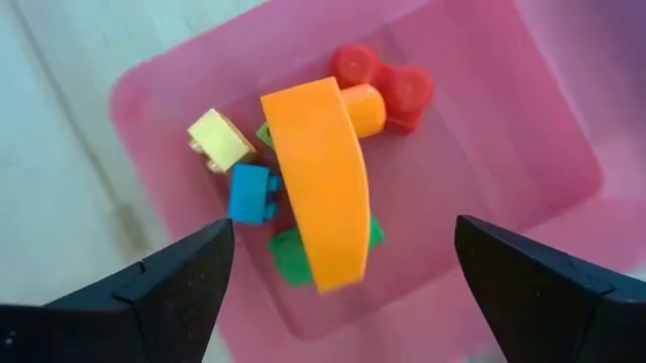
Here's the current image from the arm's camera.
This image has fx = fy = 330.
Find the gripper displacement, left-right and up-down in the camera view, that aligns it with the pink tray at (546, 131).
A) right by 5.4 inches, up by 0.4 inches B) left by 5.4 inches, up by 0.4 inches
A)
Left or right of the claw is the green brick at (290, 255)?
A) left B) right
A)
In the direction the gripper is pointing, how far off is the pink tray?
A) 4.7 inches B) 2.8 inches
A)
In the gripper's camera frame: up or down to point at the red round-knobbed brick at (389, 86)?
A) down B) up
B)
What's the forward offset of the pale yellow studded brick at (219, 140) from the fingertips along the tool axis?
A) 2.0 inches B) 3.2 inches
B)
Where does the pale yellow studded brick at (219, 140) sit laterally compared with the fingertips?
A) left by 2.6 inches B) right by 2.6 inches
A)
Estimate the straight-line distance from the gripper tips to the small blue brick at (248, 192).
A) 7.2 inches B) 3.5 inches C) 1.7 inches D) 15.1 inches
B)
